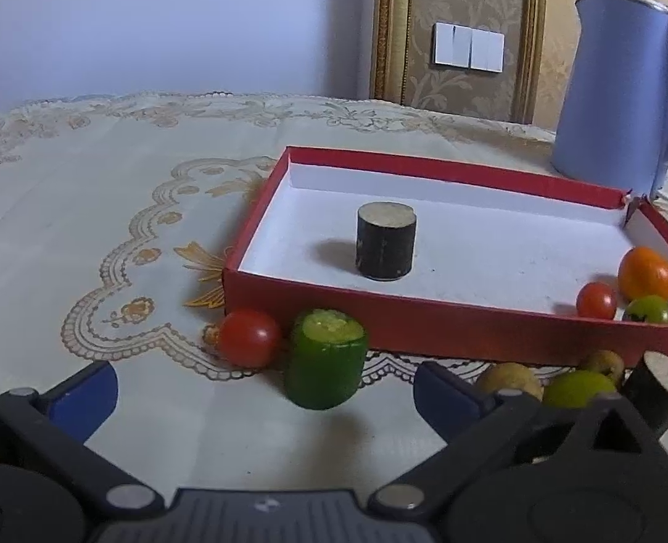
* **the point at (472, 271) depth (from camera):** 280 millimetres.
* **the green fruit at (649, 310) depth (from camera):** 207 millimetres.
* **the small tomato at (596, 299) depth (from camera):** 232 millimetres.
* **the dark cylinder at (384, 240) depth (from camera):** 249 millimetres.
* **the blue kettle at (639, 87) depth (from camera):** 384 millimetres.
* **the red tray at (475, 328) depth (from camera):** 201 millimetres.
